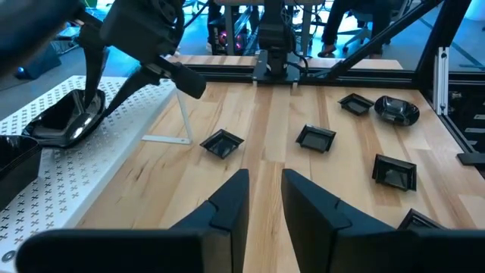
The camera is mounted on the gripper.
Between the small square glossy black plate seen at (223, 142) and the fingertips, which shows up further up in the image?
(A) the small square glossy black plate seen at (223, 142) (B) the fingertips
A
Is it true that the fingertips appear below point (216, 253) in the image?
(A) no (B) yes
A
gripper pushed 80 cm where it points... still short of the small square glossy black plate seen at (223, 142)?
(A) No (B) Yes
A
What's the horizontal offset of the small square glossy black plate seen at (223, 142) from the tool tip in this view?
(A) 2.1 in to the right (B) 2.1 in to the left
B
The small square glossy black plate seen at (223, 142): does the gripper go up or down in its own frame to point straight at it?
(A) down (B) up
A
